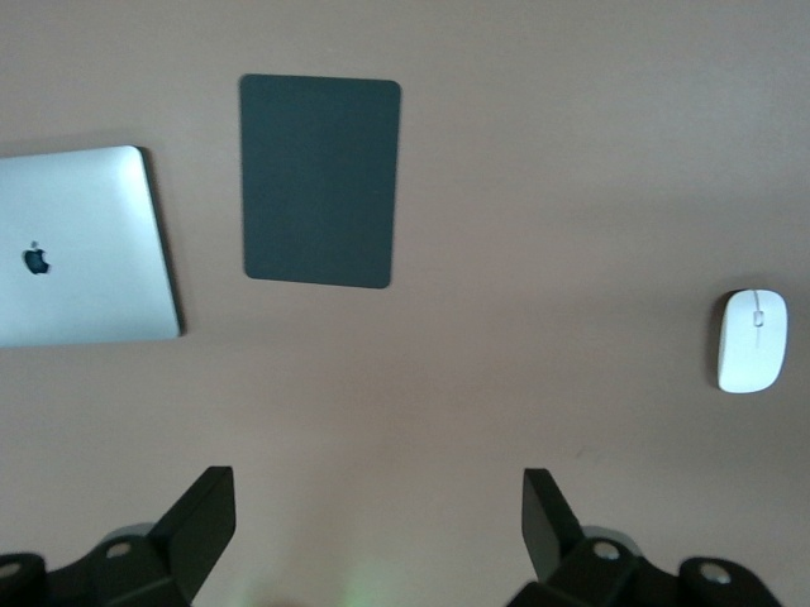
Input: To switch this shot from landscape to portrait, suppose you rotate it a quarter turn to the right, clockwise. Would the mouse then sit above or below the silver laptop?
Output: below
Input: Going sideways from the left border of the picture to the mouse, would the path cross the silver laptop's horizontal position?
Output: yes
